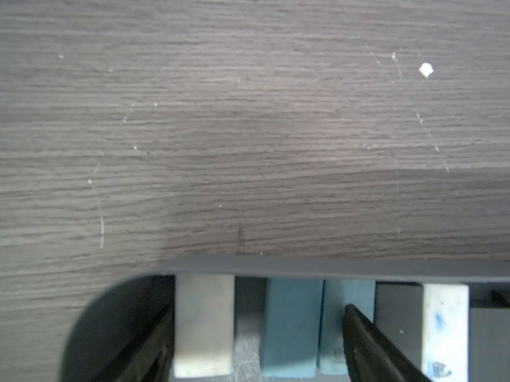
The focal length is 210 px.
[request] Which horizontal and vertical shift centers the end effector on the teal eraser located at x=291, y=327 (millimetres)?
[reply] Just 11 mm to the right and 1 mm down.
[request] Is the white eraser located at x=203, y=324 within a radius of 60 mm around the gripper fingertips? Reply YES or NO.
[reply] YES.
